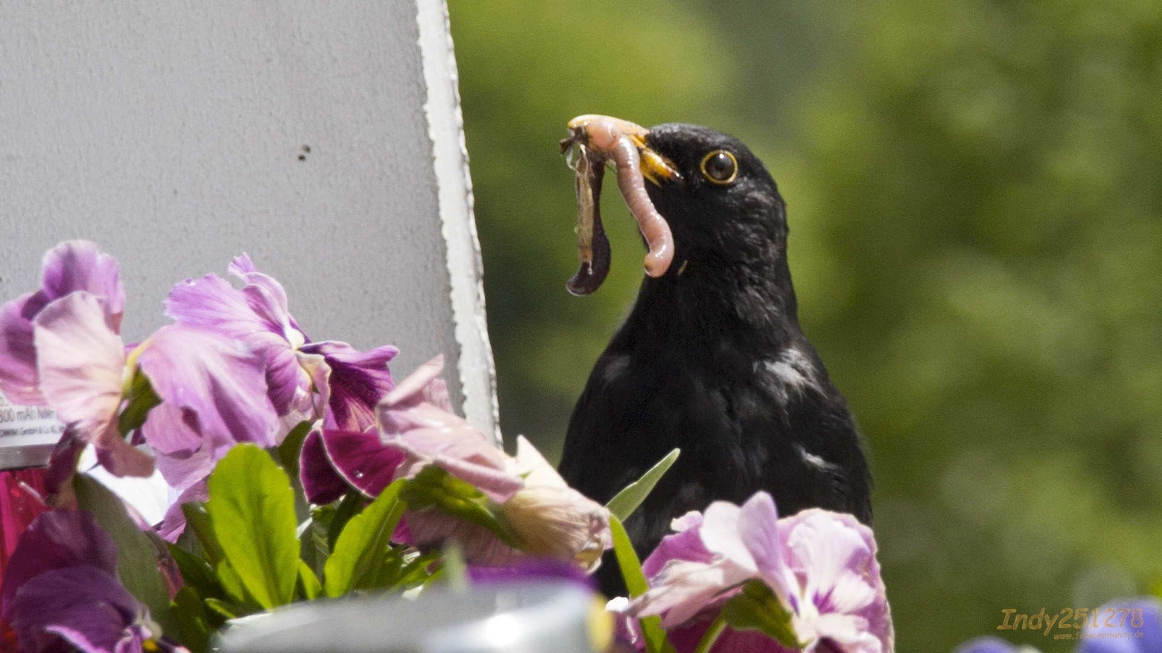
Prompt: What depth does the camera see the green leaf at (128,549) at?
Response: Looks like 30.2 centimetres.

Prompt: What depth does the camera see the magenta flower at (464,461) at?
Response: Looks like 29.6 centimetres.

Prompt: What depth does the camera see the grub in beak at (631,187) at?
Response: Looks like 43.9 centimetres.

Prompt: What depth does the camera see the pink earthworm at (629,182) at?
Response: Looks like 44.1 centimetres.

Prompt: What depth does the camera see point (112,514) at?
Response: Looks like 30.4 centimetres.

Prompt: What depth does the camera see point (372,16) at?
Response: Looks like 44.1 centimetres.

